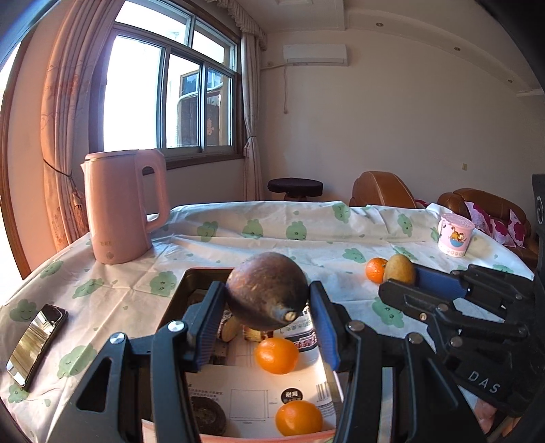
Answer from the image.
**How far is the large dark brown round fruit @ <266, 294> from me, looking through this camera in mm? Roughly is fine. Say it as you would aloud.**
One hundred one millimetres.

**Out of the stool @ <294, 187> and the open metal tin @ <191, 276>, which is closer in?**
The open metal tin.

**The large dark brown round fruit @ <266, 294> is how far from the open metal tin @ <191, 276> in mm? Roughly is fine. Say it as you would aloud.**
One hundred seventy-nine millimetres.

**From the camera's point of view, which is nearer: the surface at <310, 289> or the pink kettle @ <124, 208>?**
The surface at <310, 289>.

